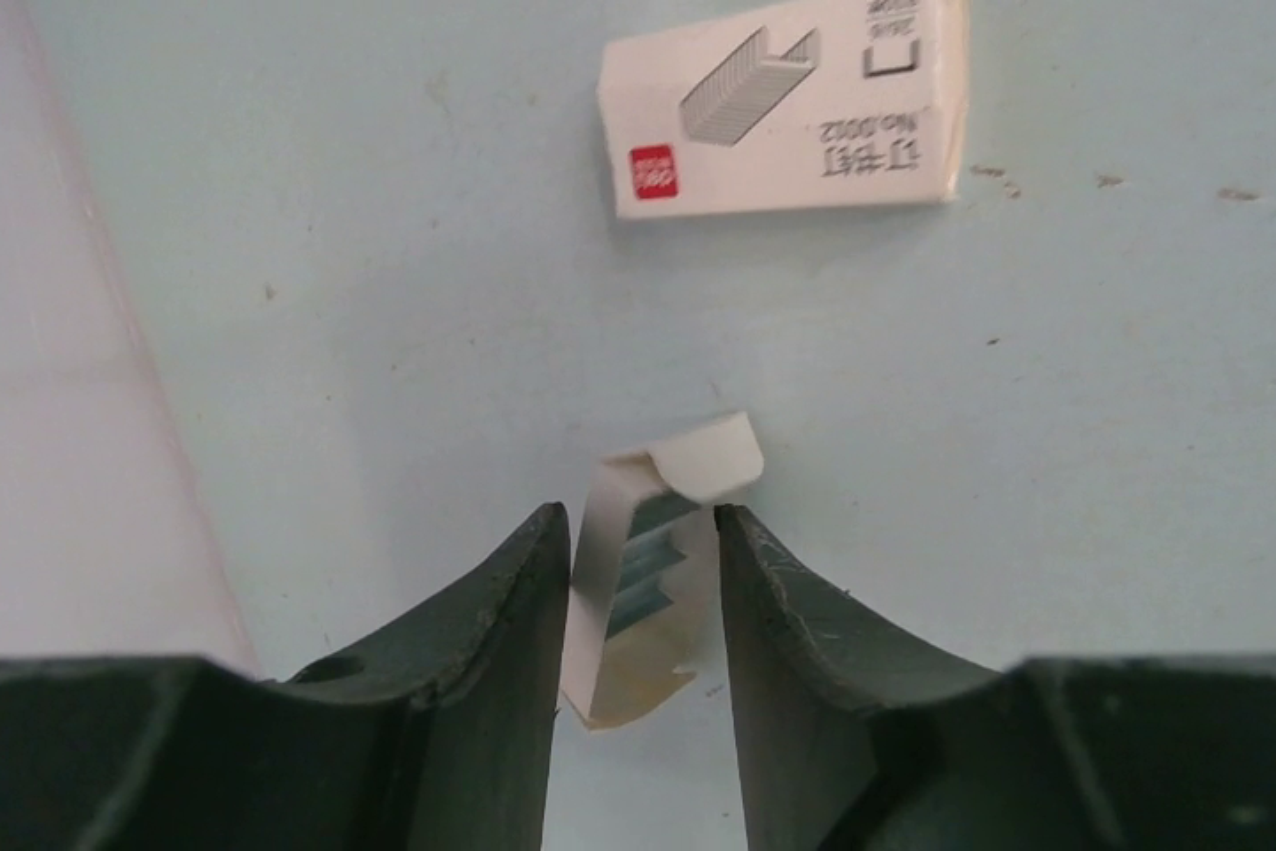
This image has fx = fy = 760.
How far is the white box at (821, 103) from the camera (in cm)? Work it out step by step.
True size ≈ 5.6 cm
Edge pixels: (602, 116), (967, 96)
Size in the image = √((967 - 602)² + (116 - 96)²) = 366 px
Depth = focal length · true size / size in the image = 760 · 5.6 / 366 = 11.6 cm
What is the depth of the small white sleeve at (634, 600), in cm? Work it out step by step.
True size ≈ 6.1 cm
Edge pixels: (591, 728), (692, 430)
Size in the image = √((692 - 591)² + (728 - 430)²) = 315 px
Depth = focal length · true size / size in the image = 760 · 6.1 / 315 = 14.7 cm
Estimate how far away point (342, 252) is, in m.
0.20
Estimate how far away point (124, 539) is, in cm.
26.6
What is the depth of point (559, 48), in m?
0.15
